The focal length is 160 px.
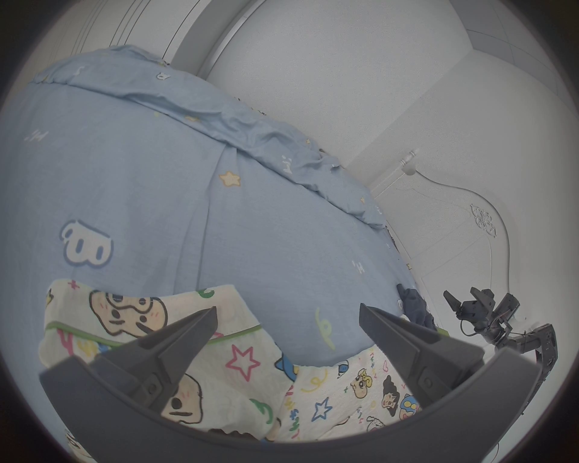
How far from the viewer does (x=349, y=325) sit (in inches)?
7.68

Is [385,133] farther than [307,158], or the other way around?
[385,133]

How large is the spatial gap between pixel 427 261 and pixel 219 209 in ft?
3.50

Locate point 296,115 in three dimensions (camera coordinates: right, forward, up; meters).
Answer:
(0.064, 1.120, 0.968)

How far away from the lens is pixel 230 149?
0.909 feet

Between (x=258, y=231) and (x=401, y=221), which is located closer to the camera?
(x=258, y=231)

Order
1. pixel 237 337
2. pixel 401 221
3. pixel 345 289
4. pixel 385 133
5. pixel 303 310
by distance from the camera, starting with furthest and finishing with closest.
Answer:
pixel 385 133 → pixel 401 221 → pixel 345 289 → pixel 303 310 → pixel 237 337

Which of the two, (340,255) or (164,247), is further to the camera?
(340,255)

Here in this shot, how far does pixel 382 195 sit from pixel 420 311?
3.217 ft

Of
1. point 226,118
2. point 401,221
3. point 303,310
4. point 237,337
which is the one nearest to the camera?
point 237,337

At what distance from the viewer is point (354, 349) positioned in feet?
0.56

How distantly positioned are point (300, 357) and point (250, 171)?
0.941 feet

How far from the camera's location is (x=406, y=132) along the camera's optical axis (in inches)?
40.89

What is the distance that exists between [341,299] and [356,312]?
41 millimetres

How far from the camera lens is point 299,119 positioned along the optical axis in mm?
1154

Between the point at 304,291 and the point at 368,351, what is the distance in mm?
137

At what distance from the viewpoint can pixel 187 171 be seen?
17.3cm

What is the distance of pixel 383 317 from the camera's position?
0.227ft

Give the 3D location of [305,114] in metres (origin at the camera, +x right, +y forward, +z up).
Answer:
(0.135, 1.122, 0.983)

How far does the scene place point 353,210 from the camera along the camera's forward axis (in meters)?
0.54

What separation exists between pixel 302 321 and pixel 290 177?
11.96 inches

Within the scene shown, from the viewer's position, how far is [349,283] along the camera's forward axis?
26.1 centimetres

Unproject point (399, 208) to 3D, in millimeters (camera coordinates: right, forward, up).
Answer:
(774, 953, 160)
